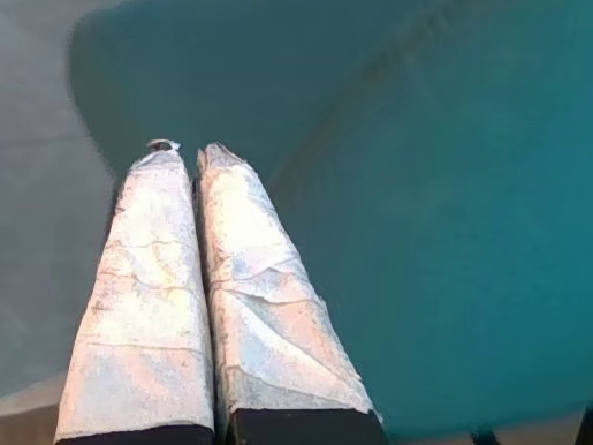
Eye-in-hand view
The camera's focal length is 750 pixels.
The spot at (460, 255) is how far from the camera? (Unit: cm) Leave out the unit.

27.8

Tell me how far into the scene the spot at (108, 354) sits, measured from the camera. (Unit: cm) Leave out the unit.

8.8

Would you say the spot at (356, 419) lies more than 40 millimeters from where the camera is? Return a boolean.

True

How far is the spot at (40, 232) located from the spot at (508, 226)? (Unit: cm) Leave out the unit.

105.8

